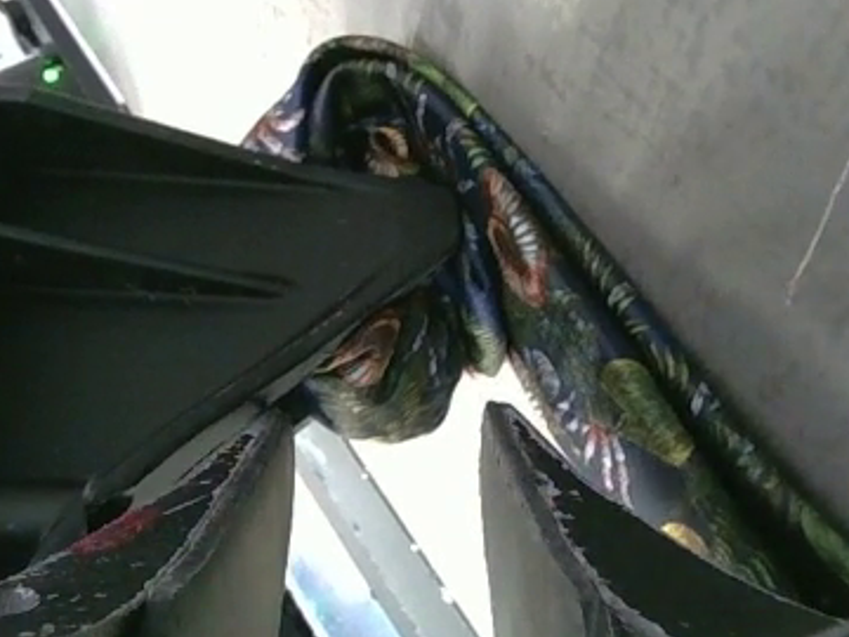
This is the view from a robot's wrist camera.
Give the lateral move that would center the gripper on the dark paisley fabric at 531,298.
Close to 2.4 centimetres to the right.

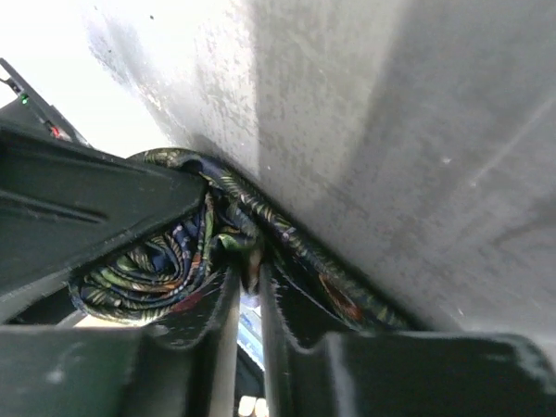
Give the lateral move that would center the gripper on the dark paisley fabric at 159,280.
Close to 3.2 centimetres to the left.

